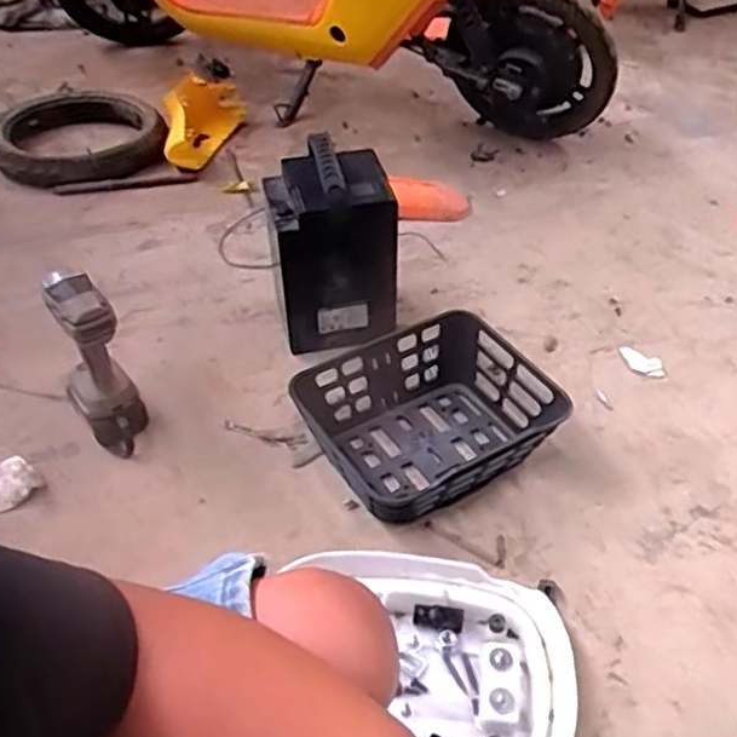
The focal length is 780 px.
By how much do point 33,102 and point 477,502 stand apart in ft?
4.418

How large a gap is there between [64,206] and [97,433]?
0.646 meters

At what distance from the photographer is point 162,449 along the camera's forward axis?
1126mm

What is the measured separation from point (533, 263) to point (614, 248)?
0.603ft

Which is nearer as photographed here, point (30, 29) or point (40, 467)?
point (40, 467)

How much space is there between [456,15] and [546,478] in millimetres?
1085

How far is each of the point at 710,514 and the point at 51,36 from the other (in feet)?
6.413

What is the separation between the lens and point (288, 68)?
199.0 centimetres

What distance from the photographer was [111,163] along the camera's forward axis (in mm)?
1624

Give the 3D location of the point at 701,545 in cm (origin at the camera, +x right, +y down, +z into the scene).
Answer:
(45.1, 23.9, 102.5)

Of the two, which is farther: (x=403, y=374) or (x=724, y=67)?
(x=724, y=67)

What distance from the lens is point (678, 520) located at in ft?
3.470

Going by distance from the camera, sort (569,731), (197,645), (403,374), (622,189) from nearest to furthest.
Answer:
1. (197,645)
2. (569,731)
3. (403,374)
4. (622,189)

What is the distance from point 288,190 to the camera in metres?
1.147

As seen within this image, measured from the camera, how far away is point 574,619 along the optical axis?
3.069 ft

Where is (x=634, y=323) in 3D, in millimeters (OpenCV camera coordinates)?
(486, -81, 1397)

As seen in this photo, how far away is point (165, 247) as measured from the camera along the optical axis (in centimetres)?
146.8

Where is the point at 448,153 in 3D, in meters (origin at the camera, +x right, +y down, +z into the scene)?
(0.191, -0.513, 1.856)

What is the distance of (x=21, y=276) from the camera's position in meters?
1.385

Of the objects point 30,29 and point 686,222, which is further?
point 30,29

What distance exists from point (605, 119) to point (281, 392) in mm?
1318

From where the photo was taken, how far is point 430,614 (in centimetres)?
91.1

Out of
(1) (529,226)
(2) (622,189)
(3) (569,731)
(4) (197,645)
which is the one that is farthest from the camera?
(2) (622,189)
